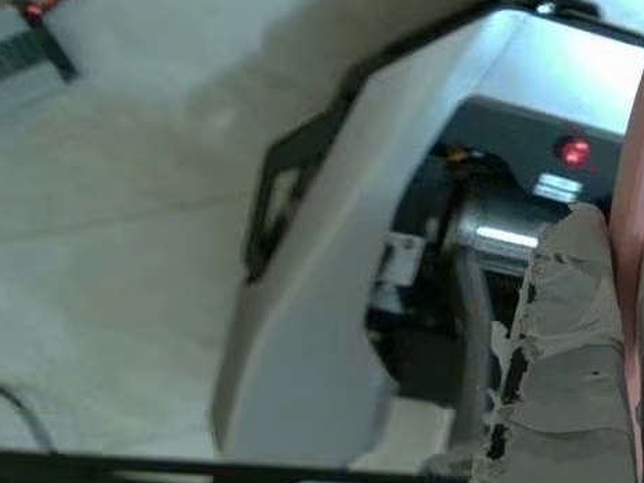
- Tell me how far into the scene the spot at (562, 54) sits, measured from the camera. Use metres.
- Looks like 0.849 metres.
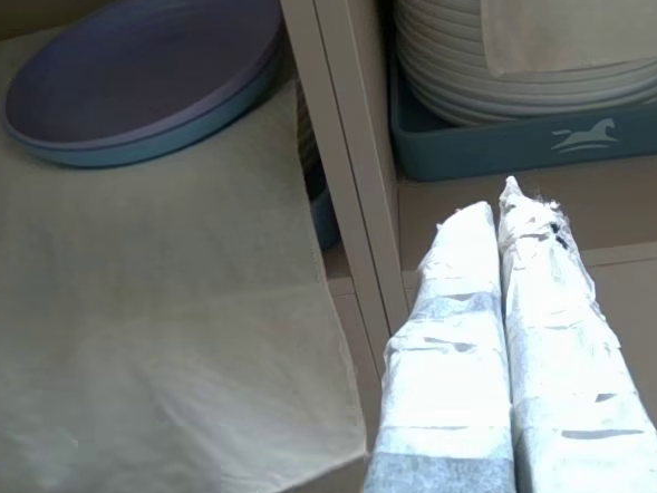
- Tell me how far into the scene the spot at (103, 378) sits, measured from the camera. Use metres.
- Looks like 0.488 metres.
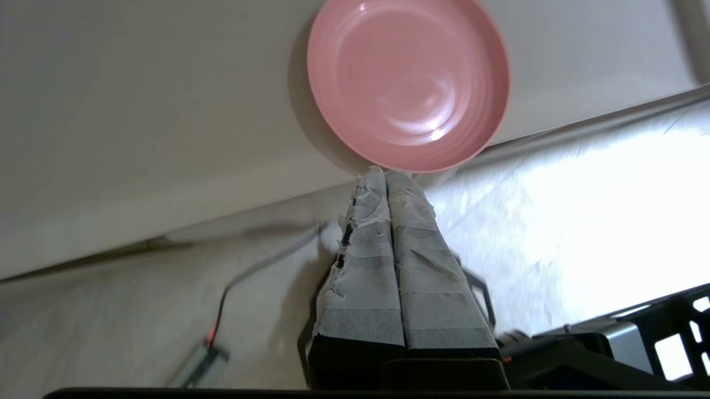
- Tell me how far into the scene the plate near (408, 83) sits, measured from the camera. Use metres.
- Looks like 0.368 metres.
